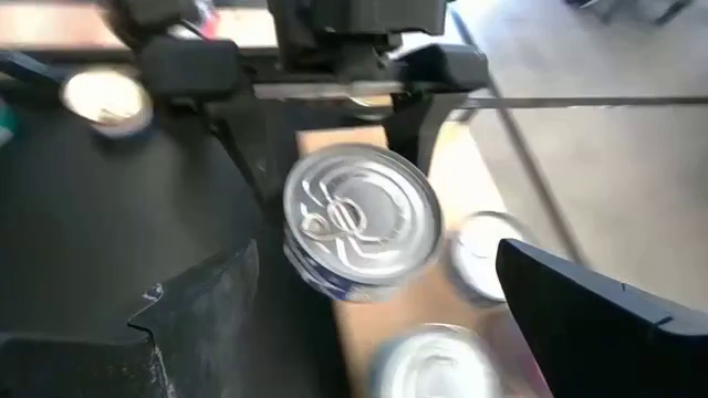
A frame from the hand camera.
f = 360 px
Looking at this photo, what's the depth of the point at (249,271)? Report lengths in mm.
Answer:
97
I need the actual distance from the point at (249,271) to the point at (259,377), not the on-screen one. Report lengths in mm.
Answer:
356
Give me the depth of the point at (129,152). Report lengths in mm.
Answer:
485
